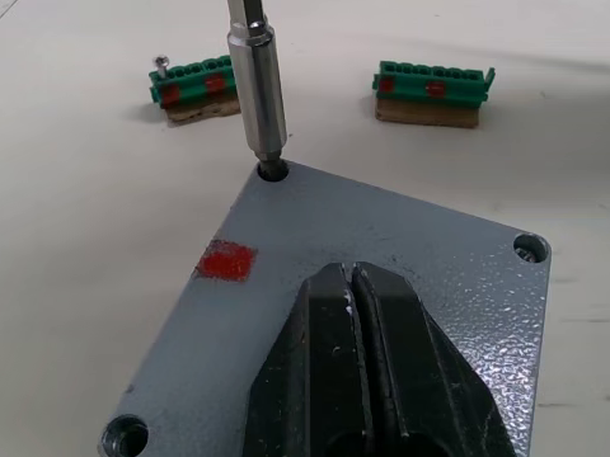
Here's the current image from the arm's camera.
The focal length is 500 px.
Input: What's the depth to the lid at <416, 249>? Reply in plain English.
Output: That's 10.7 centimeters.
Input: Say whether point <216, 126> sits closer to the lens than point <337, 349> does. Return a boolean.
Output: False
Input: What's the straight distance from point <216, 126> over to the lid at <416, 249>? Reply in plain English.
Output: It's about 12.0 centimeters.
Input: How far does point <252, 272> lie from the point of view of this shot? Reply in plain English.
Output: Close to 10.4 centimeters.
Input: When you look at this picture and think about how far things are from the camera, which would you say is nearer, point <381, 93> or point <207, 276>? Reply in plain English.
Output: Going with point <207, 276>.
